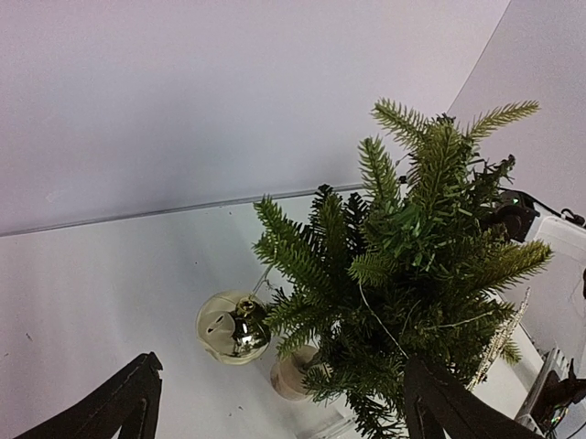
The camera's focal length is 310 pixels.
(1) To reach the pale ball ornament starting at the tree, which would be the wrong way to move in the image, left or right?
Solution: right
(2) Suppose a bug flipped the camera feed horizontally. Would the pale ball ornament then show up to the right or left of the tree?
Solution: right
